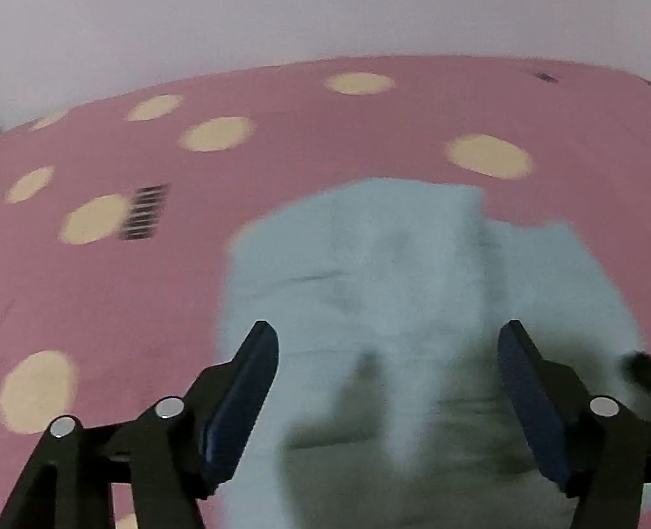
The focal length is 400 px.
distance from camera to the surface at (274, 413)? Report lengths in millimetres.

246 millimetres

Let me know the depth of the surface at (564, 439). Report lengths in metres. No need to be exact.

0.07 metres

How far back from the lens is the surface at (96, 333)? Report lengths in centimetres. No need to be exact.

33 centimetres

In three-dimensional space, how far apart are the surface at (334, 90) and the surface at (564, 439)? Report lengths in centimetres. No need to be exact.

65 centimetres

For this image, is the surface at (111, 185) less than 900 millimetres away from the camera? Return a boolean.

True

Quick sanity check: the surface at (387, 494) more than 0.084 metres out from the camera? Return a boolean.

True

